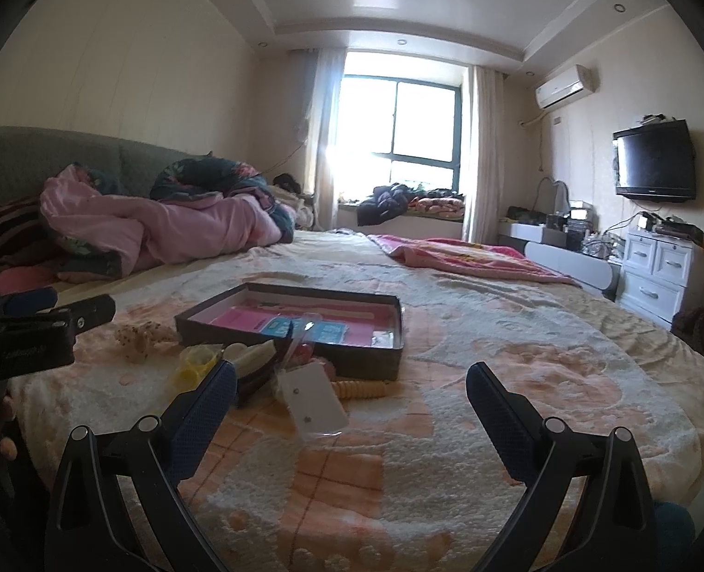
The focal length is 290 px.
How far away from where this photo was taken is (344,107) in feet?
10.360

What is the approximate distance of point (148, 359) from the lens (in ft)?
0.914

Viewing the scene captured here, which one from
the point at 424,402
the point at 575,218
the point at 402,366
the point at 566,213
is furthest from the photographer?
the point at 566,213

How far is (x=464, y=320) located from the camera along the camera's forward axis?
51.7 cm

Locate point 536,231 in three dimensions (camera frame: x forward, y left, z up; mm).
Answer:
(2117, -1645, 487)

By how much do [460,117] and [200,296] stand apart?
3941mm

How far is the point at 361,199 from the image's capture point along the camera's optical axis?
3185 millimetres

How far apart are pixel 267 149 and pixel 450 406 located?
10.698 feet

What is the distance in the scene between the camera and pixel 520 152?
2619mm

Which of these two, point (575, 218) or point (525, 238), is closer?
point (575, 218)

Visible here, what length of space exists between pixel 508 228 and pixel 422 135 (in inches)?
66.11

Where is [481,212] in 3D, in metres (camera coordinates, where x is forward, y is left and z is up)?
(2.760, -1.389, 0.784)

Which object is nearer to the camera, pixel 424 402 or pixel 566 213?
pixel 424 402

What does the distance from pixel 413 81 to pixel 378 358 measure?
13.328ft

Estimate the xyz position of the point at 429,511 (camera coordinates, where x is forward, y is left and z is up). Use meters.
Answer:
(0.141, -0.052, -0.152)

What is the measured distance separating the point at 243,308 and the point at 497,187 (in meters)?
3.073

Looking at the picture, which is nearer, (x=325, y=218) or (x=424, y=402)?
(x=424, y=402)

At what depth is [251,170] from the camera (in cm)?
150.5

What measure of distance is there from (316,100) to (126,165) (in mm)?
2164

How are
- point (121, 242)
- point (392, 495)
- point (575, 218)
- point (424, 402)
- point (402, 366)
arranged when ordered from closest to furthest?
point (392, 495) < point (424, 402) < point (402, 366) < point (121, 242) < point (575, 218)

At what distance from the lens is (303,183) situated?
288.1 centimetres

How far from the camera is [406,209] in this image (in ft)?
9.762

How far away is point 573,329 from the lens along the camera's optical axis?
454 millimetres
